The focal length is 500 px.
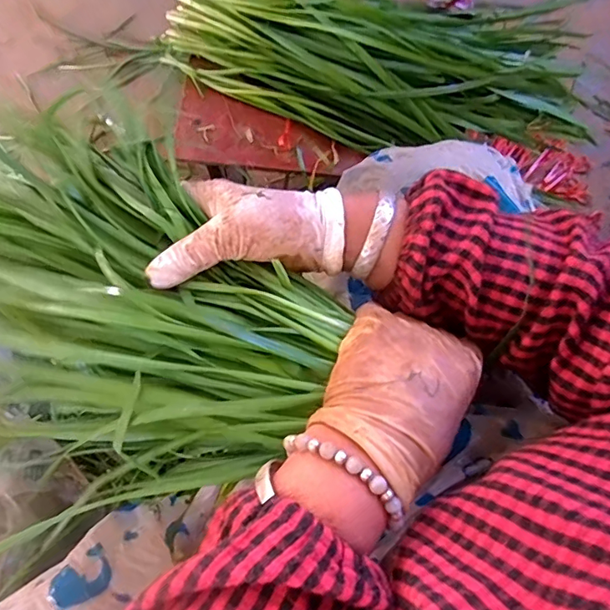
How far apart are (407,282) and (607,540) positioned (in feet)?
0.56

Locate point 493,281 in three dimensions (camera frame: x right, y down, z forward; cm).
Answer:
(11.5, -1.4, 31.2)

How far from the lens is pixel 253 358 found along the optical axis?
31.3 centimetres

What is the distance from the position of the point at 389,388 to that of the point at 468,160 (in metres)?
0.25

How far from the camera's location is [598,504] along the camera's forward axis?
0.672 ft

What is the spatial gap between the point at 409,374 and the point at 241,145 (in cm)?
39.4

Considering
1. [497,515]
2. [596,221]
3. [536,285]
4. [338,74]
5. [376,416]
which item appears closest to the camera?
[497,515]

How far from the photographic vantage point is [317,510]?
23.9 cm

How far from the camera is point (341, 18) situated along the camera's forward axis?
558mm

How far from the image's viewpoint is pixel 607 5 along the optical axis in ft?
3.45

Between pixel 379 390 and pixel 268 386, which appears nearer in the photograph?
pixel 379 390

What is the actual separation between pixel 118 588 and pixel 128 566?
0.02 metres

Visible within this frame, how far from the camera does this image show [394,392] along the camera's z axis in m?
0.28

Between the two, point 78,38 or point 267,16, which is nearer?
point 267,16

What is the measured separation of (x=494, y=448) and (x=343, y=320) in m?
0.15

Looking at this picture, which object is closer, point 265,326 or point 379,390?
point 379,390

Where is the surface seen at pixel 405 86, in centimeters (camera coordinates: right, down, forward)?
(11.0, -23.9, 55.8)

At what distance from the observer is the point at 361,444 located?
0.26 m

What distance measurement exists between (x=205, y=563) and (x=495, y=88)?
22.50 inches

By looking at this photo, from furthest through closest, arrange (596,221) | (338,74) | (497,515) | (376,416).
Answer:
(596,221), (338,74), (376,416), (497,515)

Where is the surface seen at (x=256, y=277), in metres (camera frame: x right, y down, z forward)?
(-0.032, -0.018, 0.326)

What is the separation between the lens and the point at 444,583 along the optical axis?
213 mm

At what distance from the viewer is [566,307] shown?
0.30 metres
